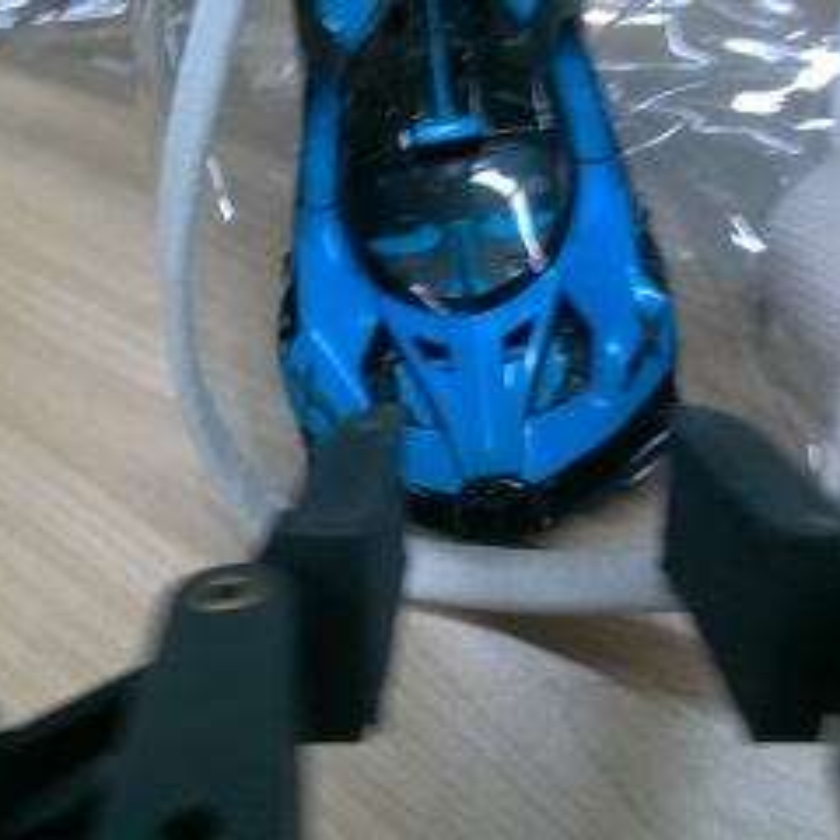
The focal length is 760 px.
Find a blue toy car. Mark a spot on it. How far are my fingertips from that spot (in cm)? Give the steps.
Where the fingertips would meet: pixel (534, 463), depth ≈ 11.2 cm
Blue toy car: pixel (477, 306), depth ≈ 11.0 cm
Ahead = object depth − fingertip depth = 11.0 − 11.2 = -0.2 cm
Right of the fingertips ≈ -0.8 cm
Down from the fingertips ≈ -2.3 cm
Straight-line distance = √(ahead² + right² + down²) = √((-0.2)² + (-0.8)² + (-2.3)²) = 2.4 cm
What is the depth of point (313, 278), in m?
0.119
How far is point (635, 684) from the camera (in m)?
0.120
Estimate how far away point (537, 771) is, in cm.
11.3
